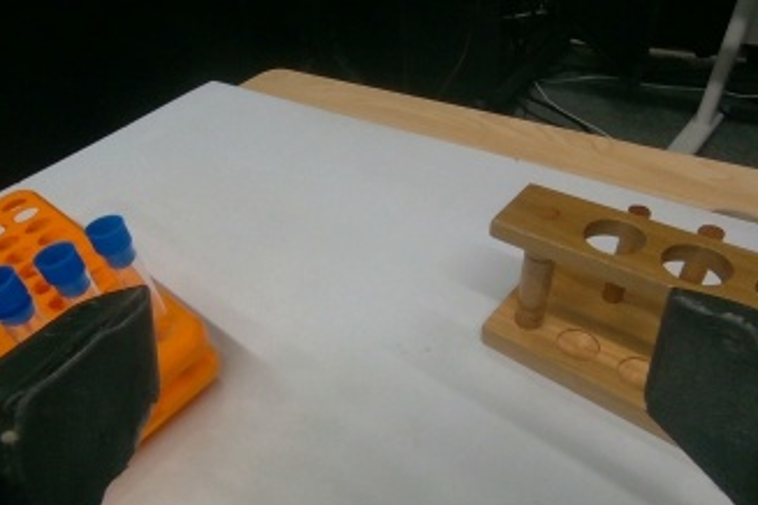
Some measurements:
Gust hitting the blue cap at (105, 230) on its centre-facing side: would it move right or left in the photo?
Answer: left
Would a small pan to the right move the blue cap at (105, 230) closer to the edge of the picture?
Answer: yes
